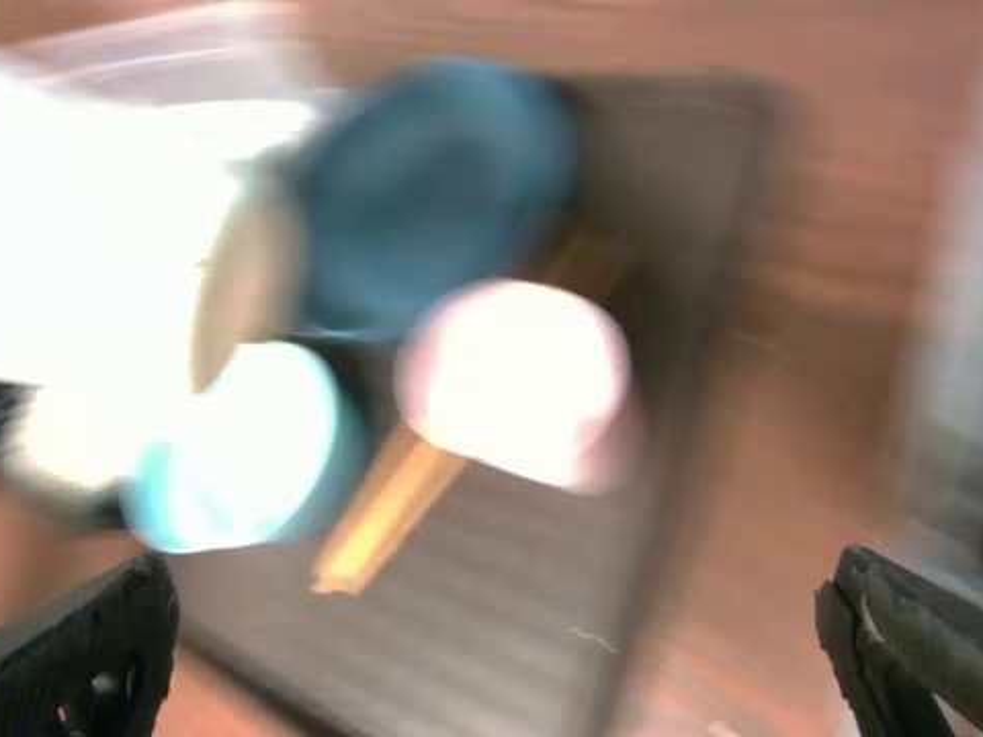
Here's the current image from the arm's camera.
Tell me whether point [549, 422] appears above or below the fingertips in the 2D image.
Above
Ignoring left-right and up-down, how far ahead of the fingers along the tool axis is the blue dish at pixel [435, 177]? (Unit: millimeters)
396
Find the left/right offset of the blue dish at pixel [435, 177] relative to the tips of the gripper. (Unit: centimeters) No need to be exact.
4 to the left
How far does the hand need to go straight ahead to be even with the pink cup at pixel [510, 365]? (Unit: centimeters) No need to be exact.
17
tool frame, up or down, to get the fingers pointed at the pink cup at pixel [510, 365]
down
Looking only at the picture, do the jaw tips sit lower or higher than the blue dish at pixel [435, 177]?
Lower
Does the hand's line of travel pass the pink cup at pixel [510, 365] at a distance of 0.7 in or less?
No
